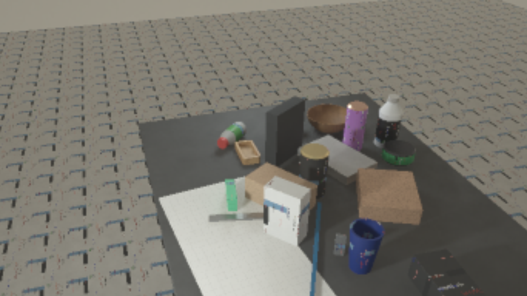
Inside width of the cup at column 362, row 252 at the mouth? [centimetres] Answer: 5.5 centimeters
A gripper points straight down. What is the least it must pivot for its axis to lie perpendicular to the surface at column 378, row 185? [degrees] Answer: 0°
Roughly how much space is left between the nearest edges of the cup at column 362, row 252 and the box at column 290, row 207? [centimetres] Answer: 10.1 centimeters
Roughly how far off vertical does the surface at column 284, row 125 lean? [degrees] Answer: 0°
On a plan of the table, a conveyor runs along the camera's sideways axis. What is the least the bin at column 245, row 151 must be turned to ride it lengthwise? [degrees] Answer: 72°
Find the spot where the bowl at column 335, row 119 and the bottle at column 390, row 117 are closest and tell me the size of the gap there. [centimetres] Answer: 7.7 centimeters
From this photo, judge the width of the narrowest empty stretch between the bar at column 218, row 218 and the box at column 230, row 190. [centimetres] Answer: 1.6 centimeters
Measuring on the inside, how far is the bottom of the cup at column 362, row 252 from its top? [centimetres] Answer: 9.7 centimeters
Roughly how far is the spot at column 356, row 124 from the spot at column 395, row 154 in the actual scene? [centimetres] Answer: 12.8 centimeters
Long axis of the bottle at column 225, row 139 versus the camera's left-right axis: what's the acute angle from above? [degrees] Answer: 62°
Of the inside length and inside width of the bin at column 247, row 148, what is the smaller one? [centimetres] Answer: 3.7 centimeters
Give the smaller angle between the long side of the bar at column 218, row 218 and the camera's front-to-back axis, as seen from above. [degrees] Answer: 84°
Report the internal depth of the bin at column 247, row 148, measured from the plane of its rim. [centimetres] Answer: 1.5 centimeters
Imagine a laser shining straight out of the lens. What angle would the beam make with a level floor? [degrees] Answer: 31°
